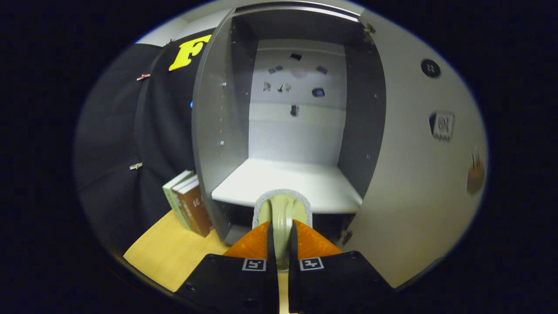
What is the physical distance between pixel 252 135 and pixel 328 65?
1.392ft

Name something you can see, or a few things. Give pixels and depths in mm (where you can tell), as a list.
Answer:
- pale green brush (282, 209): 142 mm
- open cabinet (218, 131): 303 mm
- wooden table (170, 257)

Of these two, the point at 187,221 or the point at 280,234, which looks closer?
the point at 280,234

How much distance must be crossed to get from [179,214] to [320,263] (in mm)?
587

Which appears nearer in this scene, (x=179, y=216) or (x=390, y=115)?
(x=390, y=115)

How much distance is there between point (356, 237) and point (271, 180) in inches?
10.38

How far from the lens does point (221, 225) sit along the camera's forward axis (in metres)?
0.352

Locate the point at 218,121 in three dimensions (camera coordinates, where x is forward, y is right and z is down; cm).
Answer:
(29.4, -14.6, -10.9)

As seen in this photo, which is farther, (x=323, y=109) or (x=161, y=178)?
(x=161, y=178)

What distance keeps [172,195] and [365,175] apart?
1.933ft

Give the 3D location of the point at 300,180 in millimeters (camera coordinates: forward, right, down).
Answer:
(383, 48, 55)

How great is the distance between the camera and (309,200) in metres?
0.291

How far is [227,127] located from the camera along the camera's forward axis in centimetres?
34.5

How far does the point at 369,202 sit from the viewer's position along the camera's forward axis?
8.91 inches

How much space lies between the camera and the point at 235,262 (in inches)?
2.42

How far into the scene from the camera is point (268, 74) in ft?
1.376

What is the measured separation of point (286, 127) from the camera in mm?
487

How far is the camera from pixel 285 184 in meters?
0.355
